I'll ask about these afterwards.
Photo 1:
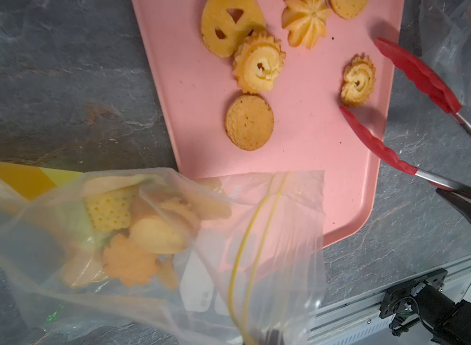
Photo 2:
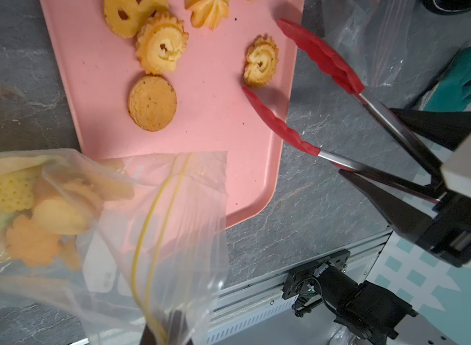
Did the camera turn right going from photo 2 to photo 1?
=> No
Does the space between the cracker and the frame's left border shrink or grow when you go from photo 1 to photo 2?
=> Shrink
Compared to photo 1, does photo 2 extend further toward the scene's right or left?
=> Right
